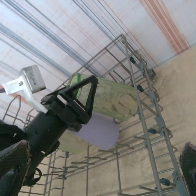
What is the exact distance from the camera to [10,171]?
0.09 meters

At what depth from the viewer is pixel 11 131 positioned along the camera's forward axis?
0.24 meters

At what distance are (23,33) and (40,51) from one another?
2.75 inches

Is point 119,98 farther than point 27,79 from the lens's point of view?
Yes

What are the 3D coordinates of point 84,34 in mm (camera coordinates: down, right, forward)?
(-183, -38, 466)

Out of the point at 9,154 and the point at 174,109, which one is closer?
the point at 9,154

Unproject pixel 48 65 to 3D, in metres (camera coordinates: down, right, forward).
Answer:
(-0.113, -0.172, 0.563)

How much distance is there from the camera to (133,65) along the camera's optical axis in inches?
20.36

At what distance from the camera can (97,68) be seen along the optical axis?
55.8 centimetres

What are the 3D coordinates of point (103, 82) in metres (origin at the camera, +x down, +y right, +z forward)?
(-0.031, 0.010, 0.314)

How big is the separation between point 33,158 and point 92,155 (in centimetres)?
28.8

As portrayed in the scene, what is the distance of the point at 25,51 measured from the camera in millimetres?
523

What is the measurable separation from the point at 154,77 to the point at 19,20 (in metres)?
0.42

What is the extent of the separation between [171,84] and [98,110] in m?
0.23

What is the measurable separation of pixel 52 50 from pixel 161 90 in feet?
1.16

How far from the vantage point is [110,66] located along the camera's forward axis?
54.9cm

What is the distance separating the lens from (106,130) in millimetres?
395

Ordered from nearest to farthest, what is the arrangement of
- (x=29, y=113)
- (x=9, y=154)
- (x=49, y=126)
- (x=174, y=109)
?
(x=9, y=154) < (x=49, y=126) < (x=174, y=109) < (x=29, y=113)

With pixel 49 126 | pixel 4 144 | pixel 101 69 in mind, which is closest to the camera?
pixel 4 144

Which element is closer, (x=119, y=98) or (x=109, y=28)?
(x=119, y=98)

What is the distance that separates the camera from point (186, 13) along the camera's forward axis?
39.9 cm

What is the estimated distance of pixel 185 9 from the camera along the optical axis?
1.290 feet

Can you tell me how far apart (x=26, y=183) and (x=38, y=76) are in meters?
0.17
